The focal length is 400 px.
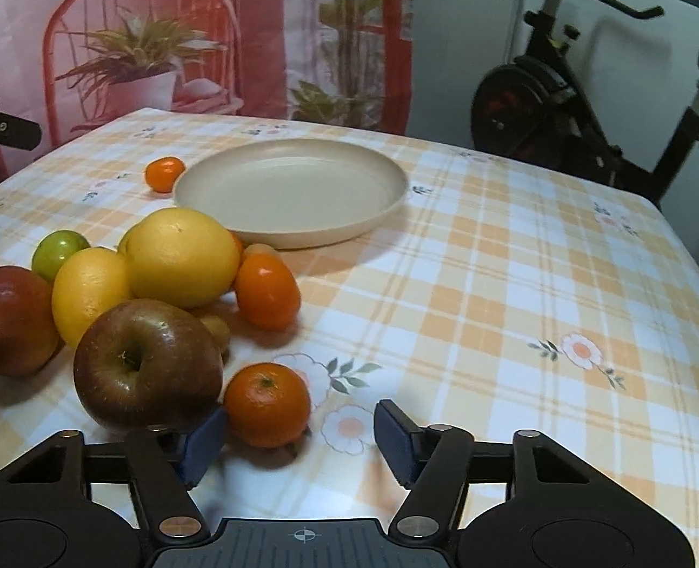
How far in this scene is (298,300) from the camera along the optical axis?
216 mm

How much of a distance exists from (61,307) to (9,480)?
5.89 inches

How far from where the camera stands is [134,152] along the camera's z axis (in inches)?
18.01

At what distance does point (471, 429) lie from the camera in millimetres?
178

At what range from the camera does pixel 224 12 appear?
26.33 inches

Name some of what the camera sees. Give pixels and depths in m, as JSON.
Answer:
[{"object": "red apple", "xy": [13, 320], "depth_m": 0.158}, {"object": "red-brown apple", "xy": [148, 369], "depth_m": 0.134}, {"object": "lemon", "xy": [89, 293], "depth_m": 0.173}, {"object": "checked tablecloth", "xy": [535, 288], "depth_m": 0.267}, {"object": "oblong orange", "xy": [267, 291], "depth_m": 0.206}, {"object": "big yellow citrus", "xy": [181, 258], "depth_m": 0.189}]

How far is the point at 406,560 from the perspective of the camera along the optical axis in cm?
4.8

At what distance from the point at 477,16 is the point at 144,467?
5.646 feet

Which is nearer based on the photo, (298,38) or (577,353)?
(577,353)

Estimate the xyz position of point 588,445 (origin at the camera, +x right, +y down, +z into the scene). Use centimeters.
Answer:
(12.6, 7.9, 16.9)

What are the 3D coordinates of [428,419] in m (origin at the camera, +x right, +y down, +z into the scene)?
(0.039, 0.064, 0.182)

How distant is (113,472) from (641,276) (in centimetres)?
38.8

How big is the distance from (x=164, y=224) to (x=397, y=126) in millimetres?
1018

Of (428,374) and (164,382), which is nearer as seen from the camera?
(164,382)

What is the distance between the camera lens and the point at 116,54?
1.929ft

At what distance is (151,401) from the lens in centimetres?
13.0

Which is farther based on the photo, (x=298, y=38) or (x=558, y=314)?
(x=298, y=38)

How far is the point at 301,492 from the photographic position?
15.1 cm
